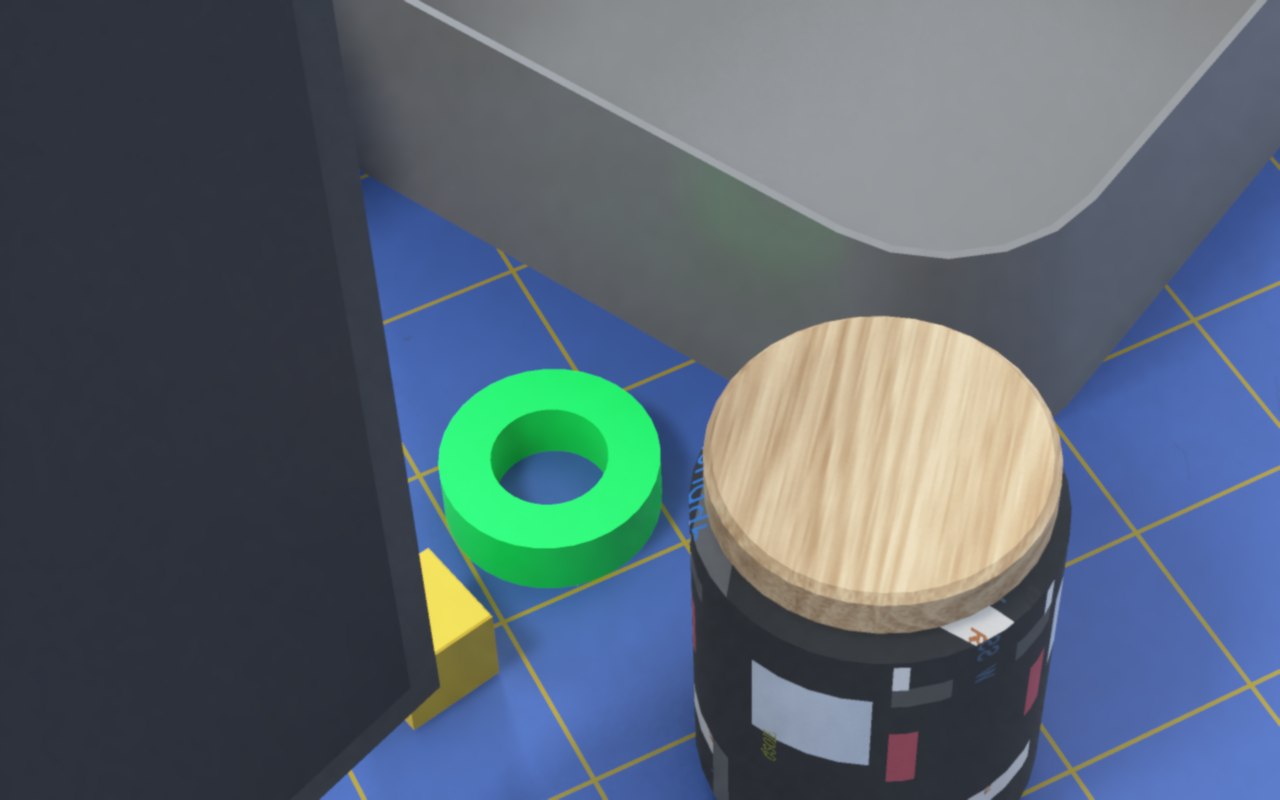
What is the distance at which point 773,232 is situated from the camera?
0.762 meters

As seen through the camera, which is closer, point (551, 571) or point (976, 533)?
point (976, 533)

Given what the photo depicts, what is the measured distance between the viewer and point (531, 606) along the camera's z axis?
0.782 meters

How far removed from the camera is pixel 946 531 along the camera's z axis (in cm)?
64.2

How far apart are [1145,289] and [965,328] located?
0.292ft

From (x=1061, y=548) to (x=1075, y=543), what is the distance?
13.0cm

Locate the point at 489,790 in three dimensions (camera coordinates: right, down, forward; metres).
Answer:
(-0.038, 0.100, 0.748)

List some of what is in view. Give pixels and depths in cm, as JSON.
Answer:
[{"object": "jar", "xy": [875, 568], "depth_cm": 63.6}]

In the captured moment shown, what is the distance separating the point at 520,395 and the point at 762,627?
6.67 inches

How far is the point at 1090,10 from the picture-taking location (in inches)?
35.68

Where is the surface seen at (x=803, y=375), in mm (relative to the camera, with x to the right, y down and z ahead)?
(37, -6, 669)

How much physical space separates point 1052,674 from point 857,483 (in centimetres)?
13.9

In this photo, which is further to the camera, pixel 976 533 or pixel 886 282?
pixel 886 282

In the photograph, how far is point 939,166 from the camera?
0.869 metres

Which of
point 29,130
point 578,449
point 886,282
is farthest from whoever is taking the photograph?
point 578,449

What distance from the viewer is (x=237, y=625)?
0.594m

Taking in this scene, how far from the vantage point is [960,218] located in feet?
2.810

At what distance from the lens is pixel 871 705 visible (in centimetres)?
65.9
